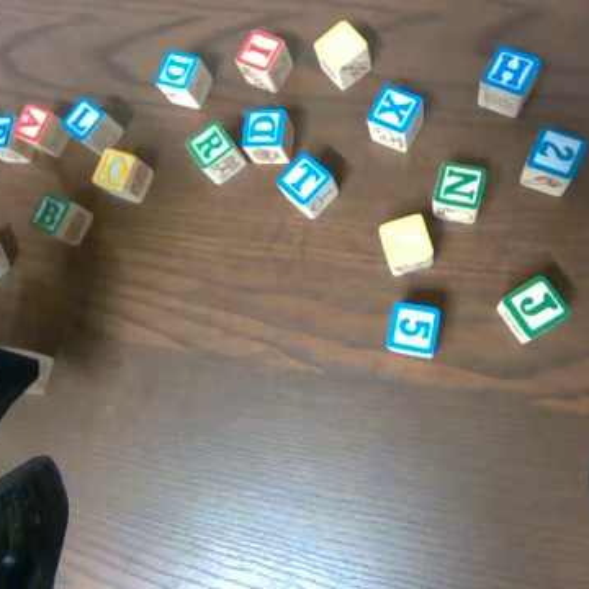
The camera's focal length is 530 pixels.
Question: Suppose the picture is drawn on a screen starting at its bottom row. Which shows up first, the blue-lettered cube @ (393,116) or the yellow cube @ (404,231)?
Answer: the yellow cube

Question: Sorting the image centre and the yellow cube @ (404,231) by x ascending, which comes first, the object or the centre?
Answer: the centre

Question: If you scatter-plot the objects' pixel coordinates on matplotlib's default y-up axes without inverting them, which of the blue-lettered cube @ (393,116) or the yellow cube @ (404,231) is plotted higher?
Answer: the yellow cube

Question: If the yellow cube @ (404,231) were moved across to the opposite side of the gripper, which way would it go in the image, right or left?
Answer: left

